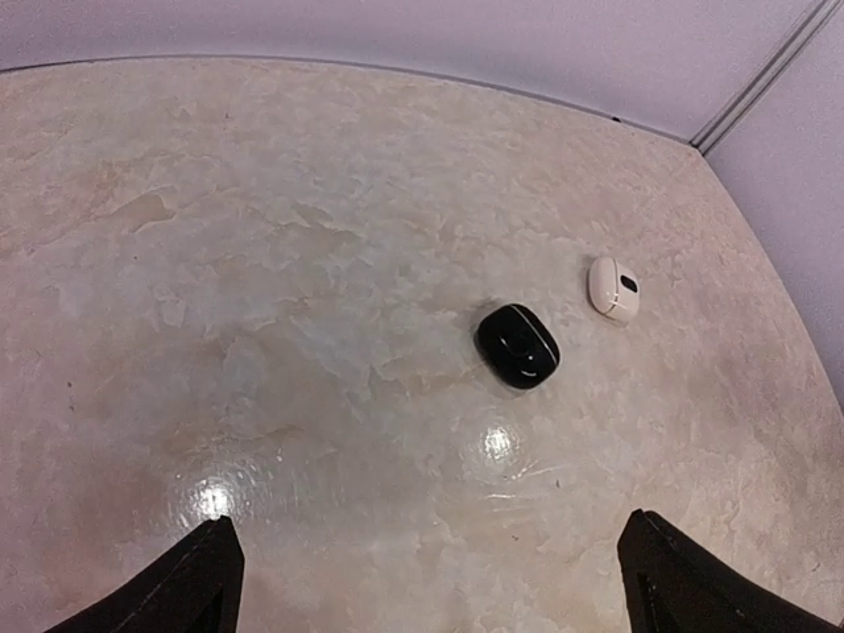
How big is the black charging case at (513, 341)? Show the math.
Actual size ≈ 5.2 cm
Edges: (491, 314), (544, 380)
Size in the image = √((544 − 491)² + (380 − 314)²) = 85 px
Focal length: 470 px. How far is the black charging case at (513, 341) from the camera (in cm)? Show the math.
Distance from the camera = focal length × actual size ÷ size in the image = 470 × 5.2 ÷ 85 = 28.8 cm
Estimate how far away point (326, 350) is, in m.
0.255
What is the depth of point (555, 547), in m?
0.241
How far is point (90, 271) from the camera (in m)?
0.223
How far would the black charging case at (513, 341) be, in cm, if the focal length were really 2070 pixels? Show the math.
Distance from the camera = focal length × actual size ÷ size in the image = 2070 × 5.2 ÷ 85 = 126.6 cm
